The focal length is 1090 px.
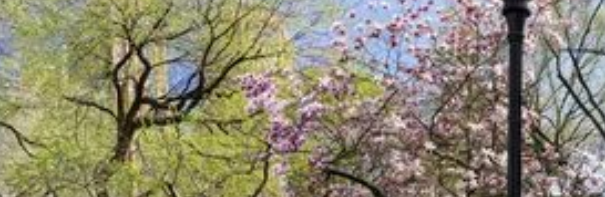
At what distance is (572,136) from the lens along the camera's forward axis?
2307 centimetres

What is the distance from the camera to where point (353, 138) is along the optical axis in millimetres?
16129

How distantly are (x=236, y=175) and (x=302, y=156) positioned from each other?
125 centimetres

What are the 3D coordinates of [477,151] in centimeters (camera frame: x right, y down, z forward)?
(262, 80, 1629)

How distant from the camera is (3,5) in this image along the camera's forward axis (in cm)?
1951

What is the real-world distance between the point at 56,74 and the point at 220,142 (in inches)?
122

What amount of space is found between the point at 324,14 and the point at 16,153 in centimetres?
965

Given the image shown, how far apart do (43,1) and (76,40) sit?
106 centimetres

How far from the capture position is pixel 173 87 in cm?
1863

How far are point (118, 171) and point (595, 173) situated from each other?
27.3 feet

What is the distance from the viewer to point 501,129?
16.6 metres

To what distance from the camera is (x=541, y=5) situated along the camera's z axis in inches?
704

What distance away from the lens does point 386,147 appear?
1615 cm

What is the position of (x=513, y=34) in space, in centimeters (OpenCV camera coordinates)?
(115, -35, 589)

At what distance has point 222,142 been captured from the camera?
1858cm

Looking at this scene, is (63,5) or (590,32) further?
(590,32)

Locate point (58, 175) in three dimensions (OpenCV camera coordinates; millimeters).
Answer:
(-3729, 1190, 17337)

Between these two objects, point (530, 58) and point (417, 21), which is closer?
point (417, 21)

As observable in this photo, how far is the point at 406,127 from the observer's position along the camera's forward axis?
52.2ft

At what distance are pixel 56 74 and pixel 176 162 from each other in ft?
10.8
